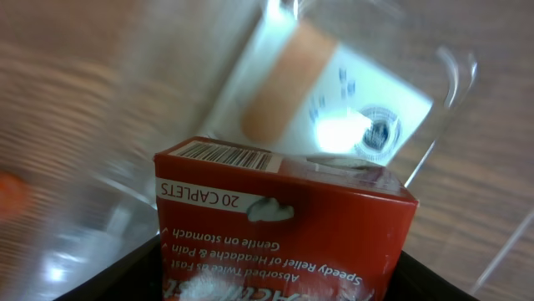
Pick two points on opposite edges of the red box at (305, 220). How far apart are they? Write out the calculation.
Actual size ≈ 5.8 cm
Endpoints: (159, 218), (410, 222)
Apparent size = sqrt((410 - 159)^2 + (222 - 218)^2) = 251 px
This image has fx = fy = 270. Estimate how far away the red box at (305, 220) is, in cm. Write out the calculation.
Depth = focal length * actual size / apparent size = 270 * 5.8 / 251 = 6.2 cm
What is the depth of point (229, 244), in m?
0.06
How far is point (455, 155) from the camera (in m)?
0.16
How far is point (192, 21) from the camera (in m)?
0.15
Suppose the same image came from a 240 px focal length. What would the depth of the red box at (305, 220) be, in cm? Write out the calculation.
Depth = focal length * actual size / apparent size = 240 * 5.8 / 251 = 5.5 cm
